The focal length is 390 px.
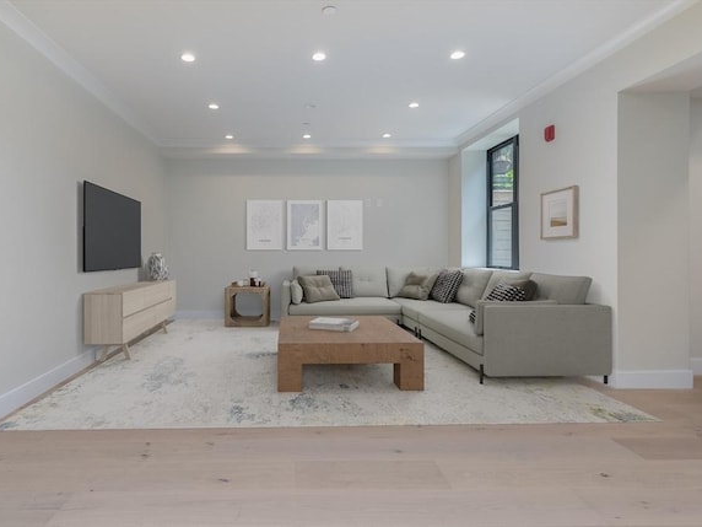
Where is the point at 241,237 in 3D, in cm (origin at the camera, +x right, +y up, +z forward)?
(-172, 40, 609)

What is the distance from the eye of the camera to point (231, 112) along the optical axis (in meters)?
4.54

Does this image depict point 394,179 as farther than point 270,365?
Yes

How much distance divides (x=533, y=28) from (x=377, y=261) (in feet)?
12.6

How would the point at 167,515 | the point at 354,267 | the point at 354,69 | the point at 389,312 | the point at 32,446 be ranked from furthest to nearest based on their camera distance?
the point at 354,267 → the point at 389,312 → the point at 354,69 → the point at 32,446 → the point at 167,515

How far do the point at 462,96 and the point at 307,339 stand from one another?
3074 mm

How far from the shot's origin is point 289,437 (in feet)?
7.26

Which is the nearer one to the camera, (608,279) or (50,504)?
(50,504)

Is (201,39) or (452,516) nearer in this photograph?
(452,516)

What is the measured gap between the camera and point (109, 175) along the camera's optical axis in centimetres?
410

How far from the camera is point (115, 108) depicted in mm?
4148

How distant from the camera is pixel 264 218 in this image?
6104mm

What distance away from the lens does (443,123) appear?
5.13m

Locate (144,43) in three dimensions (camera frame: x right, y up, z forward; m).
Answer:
(-1.60, 1.70, 2.98)

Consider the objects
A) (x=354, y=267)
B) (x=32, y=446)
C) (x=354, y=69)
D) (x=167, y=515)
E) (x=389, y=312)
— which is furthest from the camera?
(x=354, y=267)

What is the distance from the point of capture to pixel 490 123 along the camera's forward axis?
495 centimetres

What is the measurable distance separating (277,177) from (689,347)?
5.24 m

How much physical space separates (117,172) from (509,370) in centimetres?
442

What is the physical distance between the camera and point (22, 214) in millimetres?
2712

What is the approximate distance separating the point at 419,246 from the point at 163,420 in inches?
184

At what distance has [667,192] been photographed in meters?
3.16

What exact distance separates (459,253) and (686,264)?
291 cm

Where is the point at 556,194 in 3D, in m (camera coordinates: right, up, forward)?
(1.95, 0.65, 3.78)
